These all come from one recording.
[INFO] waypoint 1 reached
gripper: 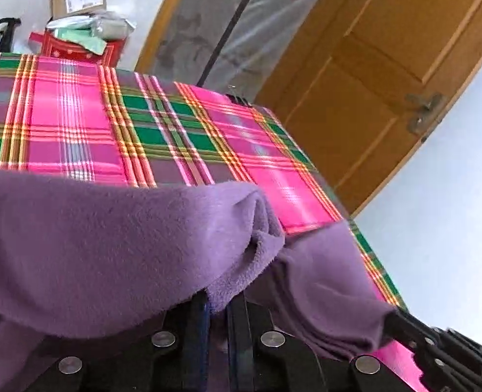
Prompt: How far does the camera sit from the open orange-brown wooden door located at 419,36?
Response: ~92.2 centimetres

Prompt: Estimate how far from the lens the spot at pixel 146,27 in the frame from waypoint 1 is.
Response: ~105.7 centimetres

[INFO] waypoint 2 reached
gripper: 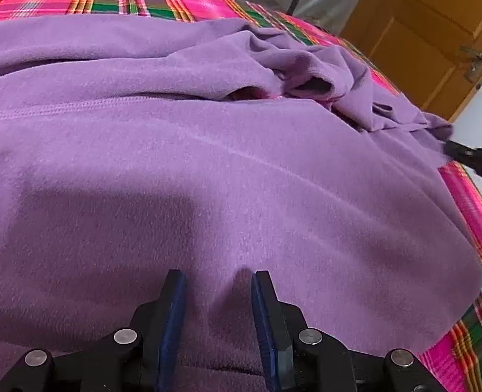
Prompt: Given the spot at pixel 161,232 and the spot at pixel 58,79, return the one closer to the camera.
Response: The spot at pixel 161,232

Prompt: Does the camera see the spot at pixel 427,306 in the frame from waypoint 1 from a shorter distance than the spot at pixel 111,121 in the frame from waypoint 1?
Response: No

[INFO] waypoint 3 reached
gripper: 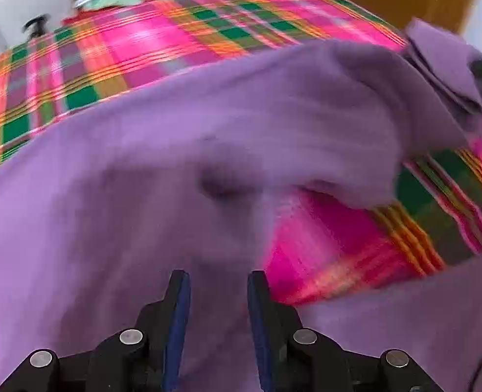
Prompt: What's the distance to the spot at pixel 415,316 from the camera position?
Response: ~14.5 centimetres

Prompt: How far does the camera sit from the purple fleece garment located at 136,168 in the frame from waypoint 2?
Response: ~13.4 centimetres

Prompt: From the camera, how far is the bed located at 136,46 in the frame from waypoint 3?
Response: ~31.1 centimetres

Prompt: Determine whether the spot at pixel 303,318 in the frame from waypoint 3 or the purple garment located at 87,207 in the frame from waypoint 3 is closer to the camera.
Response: The spot at pixel 303,318 in the frame from waypoint 3

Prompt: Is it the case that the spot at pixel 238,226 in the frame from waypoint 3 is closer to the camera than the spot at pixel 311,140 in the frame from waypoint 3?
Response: Yes

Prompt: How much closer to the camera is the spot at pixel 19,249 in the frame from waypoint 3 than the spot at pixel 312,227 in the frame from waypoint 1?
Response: 24.4 centimetres

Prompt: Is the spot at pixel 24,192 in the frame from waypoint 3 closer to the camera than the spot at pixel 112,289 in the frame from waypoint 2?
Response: No

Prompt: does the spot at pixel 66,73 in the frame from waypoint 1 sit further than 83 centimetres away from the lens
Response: No

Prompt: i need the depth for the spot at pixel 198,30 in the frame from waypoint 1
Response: ~140.9 centimetres

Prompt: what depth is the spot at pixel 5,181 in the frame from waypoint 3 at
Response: ~16.8 centimetres

